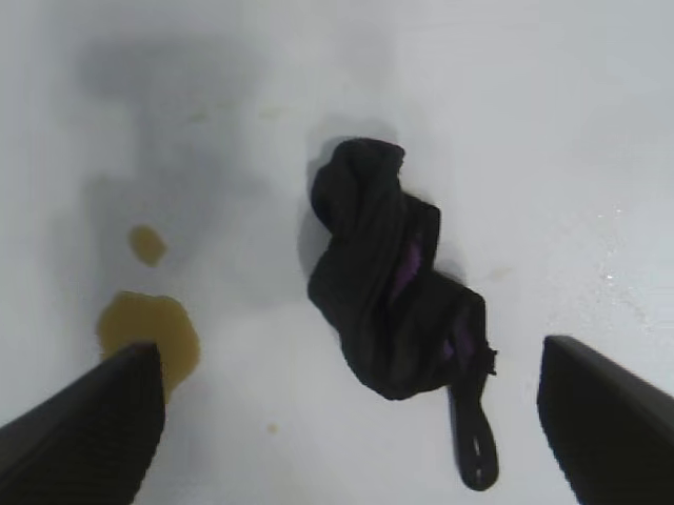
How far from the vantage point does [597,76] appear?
0.768 feet

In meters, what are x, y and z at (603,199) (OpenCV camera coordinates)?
(0.113, -0.018, 0.235)

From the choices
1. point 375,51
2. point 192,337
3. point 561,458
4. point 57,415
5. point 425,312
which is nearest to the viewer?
point 57,415

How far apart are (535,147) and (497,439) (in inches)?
5.21

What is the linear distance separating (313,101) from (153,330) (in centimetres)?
14.5

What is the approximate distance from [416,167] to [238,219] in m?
0.091

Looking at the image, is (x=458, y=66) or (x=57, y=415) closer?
(x=57, y=415)

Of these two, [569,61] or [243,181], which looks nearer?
[569,61]

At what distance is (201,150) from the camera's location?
272 millimetres

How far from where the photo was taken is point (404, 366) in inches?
8.92

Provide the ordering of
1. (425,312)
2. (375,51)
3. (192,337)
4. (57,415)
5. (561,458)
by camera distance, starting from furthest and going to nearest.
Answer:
(192,337) → (375,51) → (425,312) → (561,458) → (57,415)

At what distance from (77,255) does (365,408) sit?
6.78 inches

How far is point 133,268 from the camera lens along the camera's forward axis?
284 mm

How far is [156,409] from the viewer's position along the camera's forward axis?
0.118m

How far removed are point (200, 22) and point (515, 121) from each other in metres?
0.160

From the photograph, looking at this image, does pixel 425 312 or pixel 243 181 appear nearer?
pixel 425 312

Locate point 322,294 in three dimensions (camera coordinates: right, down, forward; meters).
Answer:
(-0.008, 0.023, 0.231)

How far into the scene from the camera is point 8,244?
0.299 m

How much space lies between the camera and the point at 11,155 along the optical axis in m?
0.296

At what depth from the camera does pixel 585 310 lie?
23.8cm

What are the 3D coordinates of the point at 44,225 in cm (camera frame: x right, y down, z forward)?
(-15.9, -0.8, 29.4)

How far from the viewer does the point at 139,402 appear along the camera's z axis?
4.29 inches

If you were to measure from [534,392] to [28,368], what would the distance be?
26.6cm
